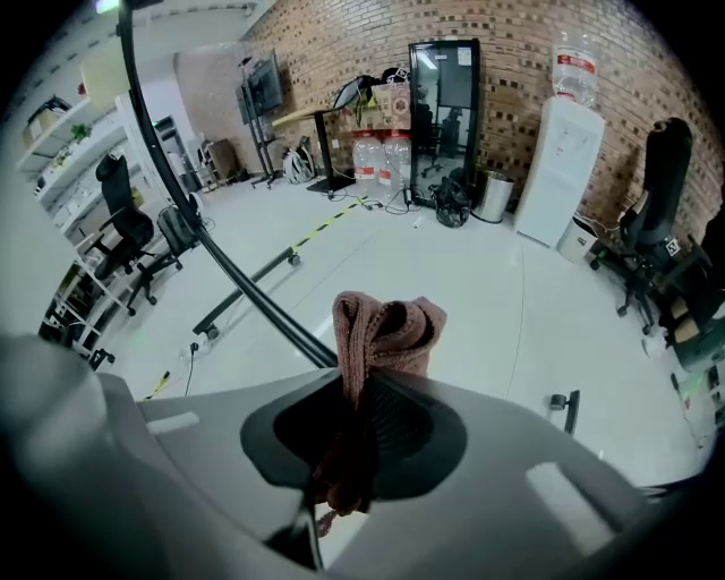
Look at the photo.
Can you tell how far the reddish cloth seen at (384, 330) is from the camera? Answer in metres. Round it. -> roughly 0.10 metres
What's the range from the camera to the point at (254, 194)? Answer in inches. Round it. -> roughly 75 inches
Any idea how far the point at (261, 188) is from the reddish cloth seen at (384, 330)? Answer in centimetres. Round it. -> roughly 276 centimetres
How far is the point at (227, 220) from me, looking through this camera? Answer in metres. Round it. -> roughly 1.45 metres
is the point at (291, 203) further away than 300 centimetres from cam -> no
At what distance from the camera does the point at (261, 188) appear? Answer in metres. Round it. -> roughly 2.03 metres
